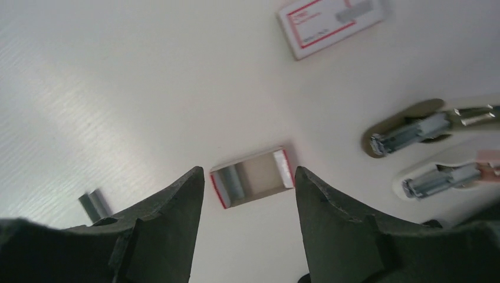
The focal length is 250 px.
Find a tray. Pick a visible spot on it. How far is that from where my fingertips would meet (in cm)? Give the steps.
Where the fingertips would meet: at (249, 170), depth ~ 14.9 cm
Tray: at (268, 170), depth ~ 22.7 cm
Ahead = object depth - fingertip depth = 22.7 - 14.9 = 7.8 cm
Right of the fingertips ~ 1.6 cm
Down from the fingertips ~ 0.8 cm
Straight-line distance = sqrt(ahead**2 + right**2 + down**2) = sqrt(7.8**2 + 1.6**2 + 0.8**2) = 8.0 cm
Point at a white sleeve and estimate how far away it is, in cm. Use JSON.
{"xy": [330, 17], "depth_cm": 18.1}
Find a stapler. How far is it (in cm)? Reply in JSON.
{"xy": [407, 134], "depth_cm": 20.2}
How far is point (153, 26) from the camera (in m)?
0.196
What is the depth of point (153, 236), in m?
0.070
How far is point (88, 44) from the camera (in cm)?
20.0
